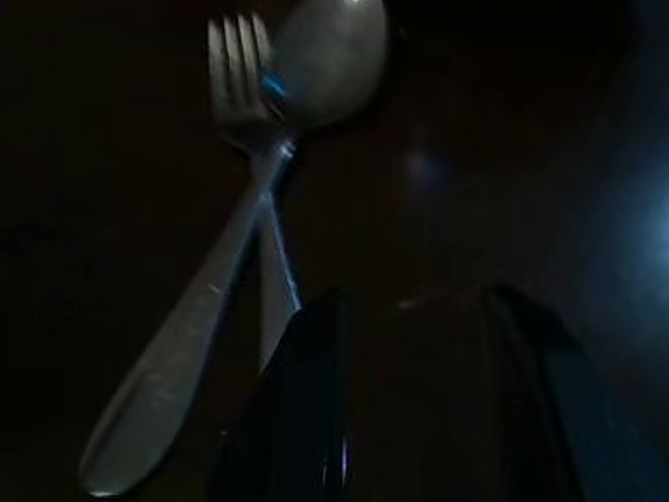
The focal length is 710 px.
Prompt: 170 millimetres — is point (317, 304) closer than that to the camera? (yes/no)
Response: Yes

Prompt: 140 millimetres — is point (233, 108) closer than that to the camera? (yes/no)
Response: No

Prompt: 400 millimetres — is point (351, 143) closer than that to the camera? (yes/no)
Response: Yes

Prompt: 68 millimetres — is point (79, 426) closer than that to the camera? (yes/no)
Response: No

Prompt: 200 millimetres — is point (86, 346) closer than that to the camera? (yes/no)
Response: Yes

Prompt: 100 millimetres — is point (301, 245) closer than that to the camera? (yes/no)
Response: No

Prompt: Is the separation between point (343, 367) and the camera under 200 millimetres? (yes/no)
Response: Yes

